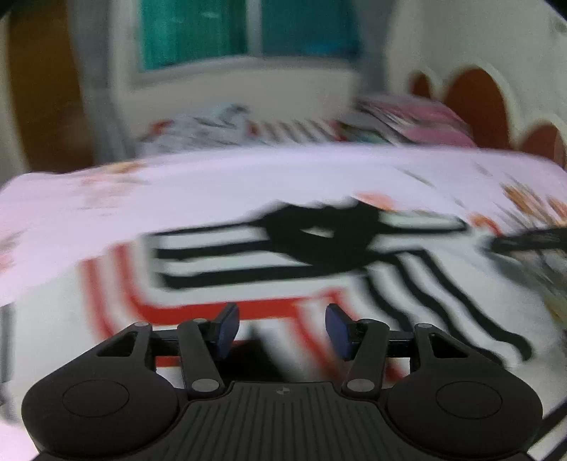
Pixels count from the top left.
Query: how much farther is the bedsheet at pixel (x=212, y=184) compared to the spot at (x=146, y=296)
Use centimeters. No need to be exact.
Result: Approximately 16cm.
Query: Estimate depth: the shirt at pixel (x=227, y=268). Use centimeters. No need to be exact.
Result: Approximately 25cm.
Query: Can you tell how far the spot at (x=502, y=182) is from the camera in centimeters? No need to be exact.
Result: Approximately 42cm.
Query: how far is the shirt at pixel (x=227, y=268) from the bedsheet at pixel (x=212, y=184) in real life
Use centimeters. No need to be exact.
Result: Approximately 18cm.
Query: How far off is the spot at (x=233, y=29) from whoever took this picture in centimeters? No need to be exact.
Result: Approximately 130cm.
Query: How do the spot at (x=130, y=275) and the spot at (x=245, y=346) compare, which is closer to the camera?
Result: The spot at (x=245, y=346).
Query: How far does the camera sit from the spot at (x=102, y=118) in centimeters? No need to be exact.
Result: Approximately 127cm.
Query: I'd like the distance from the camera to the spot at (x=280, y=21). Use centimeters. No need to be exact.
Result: Approximately 131cm.
